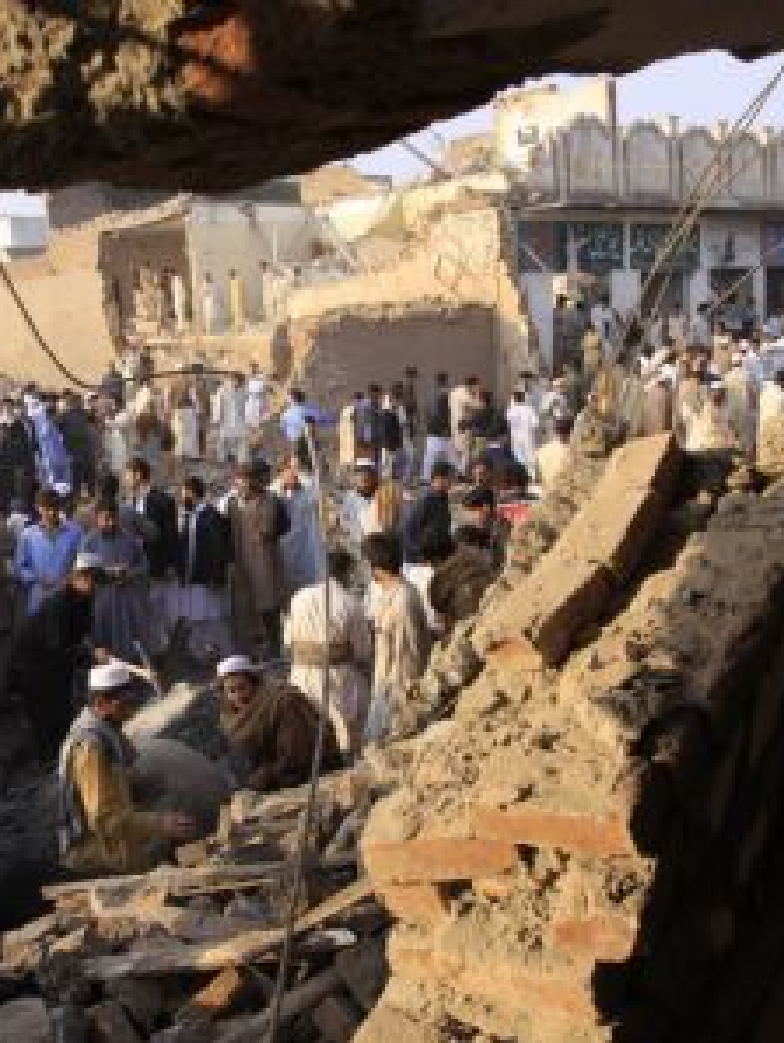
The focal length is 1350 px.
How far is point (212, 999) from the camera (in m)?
3.909
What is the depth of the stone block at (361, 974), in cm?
378.5
